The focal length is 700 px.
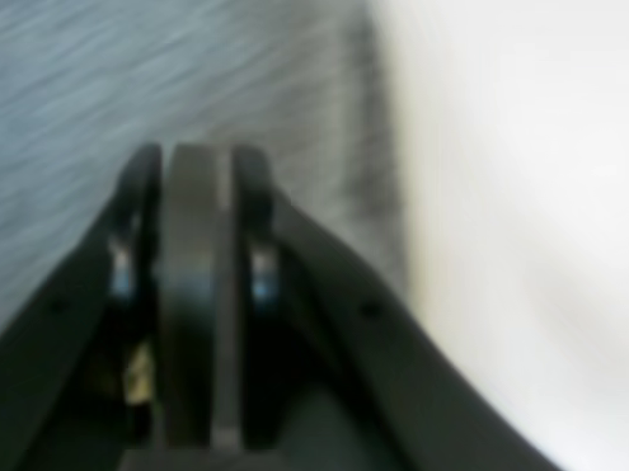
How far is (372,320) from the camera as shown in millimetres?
82

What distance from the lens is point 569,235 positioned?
17.5 centimetres

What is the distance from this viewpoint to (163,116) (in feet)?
0.600

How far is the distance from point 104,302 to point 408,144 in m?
0.117

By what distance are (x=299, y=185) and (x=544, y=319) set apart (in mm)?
67

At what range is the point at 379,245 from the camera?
18.1 cm

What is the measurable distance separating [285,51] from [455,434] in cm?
13.1

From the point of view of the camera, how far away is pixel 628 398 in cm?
17.1

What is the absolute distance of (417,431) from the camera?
0.219ft

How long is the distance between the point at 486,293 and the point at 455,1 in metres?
0.074

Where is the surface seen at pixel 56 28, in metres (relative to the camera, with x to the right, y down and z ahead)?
(-0.073, -0.058, 0.190)

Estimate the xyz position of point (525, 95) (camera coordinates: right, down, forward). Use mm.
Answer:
(50, -34, 180)

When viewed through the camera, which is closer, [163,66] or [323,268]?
[323,268]

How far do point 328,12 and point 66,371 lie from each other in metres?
0.136

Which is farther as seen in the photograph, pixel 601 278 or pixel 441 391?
pixel 601 278

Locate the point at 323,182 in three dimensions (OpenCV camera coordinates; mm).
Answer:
(1, -13, 176)

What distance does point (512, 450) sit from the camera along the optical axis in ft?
0.218

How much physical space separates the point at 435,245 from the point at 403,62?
4.8 centimetres

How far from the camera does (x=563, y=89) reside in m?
0.178

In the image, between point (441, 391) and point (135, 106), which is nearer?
point (441, 391)

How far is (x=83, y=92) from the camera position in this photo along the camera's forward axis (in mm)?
188
